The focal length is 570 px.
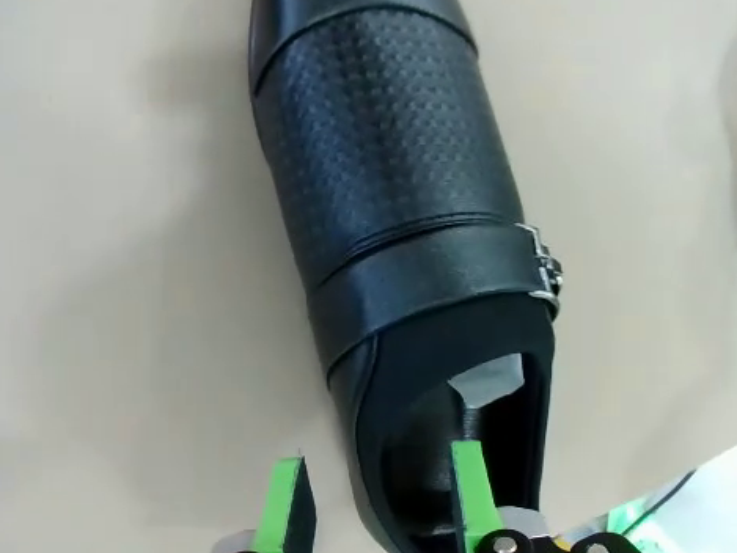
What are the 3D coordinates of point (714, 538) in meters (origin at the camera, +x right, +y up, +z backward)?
(0.353, -0.257, -0.458)

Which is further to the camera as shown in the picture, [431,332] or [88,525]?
[88,525]

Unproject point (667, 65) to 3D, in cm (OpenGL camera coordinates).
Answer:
(15.7, 11.5, -26.0)

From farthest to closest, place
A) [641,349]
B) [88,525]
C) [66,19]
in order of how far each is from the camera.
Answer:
[641,349] > [88,525] > [66,19]

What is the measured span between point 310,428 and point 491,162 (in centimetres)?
14.3

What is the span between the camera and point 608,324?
11.34 inches

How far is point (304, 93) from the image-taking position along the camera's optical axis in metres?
0.173

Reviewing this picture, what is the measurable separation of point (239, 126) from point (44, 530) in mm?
205

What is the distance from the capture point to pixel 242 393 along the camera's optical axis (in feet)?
0.771

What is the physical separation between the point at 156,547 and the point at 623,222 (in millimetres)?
285

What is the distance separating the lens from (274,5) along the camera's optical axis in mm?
178

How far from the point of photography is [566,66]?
24.3 cm

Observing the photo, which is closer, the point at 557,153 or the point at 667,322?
the point at 557,153

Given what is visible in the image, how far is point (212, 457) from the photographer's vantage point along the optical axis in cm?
23.8

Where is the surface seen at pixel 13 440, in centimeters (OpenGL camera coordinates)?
(-15.6, -6.8, -20.7)

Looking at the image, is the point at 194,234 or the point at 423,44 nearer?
the point at 423,44

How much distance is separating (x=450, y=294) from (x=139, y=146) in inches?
5.07

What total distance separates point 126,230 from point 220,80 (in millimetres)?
67

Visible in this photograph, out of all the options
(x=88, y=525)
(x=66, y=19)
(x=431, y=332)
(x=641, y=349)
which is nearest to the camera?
(x=431, y=332)

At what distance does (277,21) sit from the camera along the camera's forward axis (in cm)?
17.7

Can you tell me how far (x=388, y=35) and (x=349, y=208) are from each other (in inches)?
2.28

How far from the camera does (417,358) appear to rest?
6.16 inches

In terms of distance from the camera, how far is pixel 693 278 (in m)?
0.301
